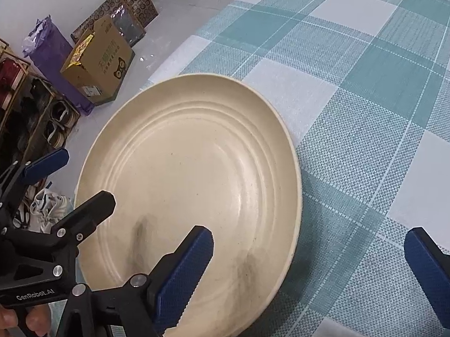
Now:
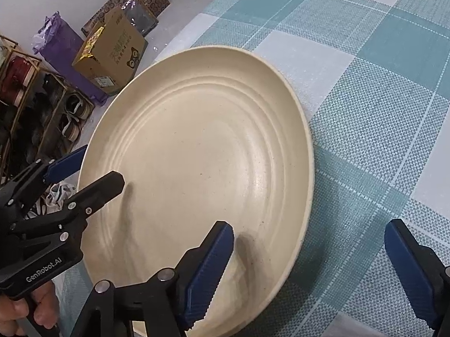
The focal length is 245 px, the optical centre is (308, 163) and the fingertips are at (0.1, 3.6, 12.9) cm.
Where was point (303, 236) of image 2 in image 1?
[293, 251]
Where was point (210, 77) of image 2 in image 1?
[202, 102]
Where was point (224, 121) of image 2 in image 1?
[216, 145]
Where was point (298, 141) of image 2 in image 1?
[286, 166]
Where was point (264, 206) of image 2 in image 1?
[257, 224]
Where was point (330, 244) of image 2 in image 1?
[316, 258]
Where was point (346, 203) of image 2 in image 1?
[329, 221]
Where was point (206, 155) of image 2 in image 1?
[202, 176]
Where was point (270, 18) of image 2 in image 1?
[261, 45]
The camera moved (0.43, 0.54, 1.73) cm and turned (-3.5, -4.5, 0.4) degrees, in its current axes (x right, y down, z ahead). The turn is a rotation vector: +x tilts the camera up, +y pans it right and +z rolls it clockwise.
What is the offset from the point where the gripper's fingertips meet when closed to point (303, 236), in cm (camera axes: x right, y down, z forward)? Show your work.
Match in image 1: (293, 251)
Lens distortion: small
Corrected for the turn = (293, 251) rotated by (3.5, 4.5, -0.4) degrees = (313, 234)
Disparity in x = 313 - 303 = 10 px
Pixels from centre = 313 - 308 = 5 px
Depth = (focal length * move right - pixels from centre * move ahead) / disparity = (245 * 0.43 - 5 * 1.73) / 10 = (105.35 - 8.65) / 10 = 96.7 / 10 = 9.7 cm
Right of the camera = (x - centre x) * depth / focal length = (303 - 308) * 9.7 / 245 = -0.2 cm
Down from the camera = (y - centre y) * depth / focal length = (236 - 163) * 9.7 / 245 = 2.9 cm
Offset = (right, down, depth) - fingertips = (-0.2, 2.9, 9.7) - (0.1, 3.6, 12.9) = (-0.3, -0.7, -3.2) cm
Between the fingers? maybe
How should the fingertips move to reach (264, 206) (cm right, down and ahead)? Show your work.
Match in image 1: (257, 224)
Lens distortion: too large to triangulate
Depth by eye ≈ 12.7 cm
Right of the camera = (x - centre x) * depth / focal length = (264 - 308) * 12.7 / 245 = -2.3 cm
Down from the camera = (y - centre y) * depth / focal length = (206 - 163) * 12.7 / 245 = 2.2 cm
Offset = (right, down, depth) - fingertips = (-2.3, 2.2, 12.7) - (0.1, 3.6, 12.9) = (-2.4, -1.4, -0.2) cm
Between the fingers? maybe
